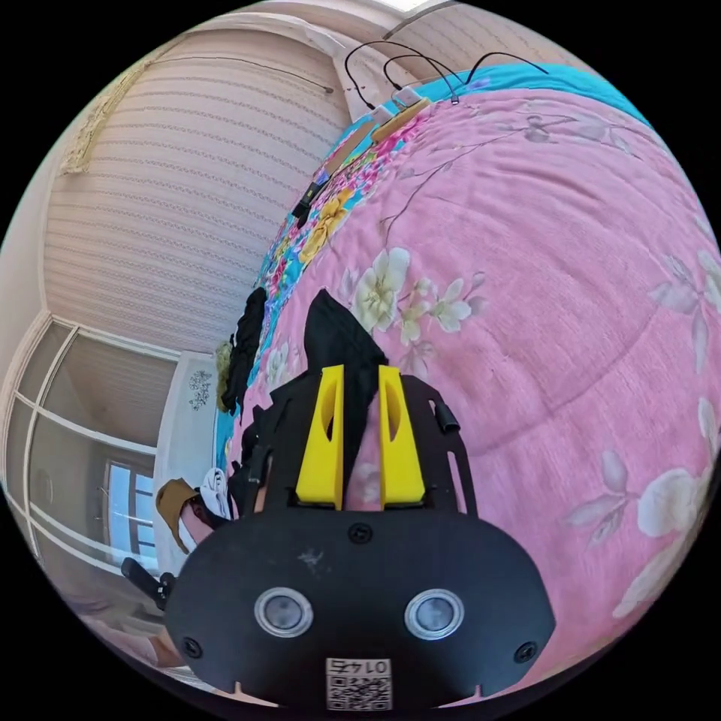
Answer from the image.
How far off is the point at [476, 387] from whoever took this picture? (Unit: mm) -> 102 millimetres, roughly.
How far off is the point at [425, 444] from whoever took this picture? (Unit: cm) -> It's 7.3 centimetres away.
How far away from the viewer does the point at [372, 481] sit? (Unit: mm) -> 137 millimetres or so.
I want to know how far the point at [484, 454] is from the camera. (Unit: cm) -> Roughly 9.1 centimetres from the viewpoint.
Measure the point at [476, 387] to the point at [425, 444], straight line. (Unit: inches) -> Around 2.0 inches.
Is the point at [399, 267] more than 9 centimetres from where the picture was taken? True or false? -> True
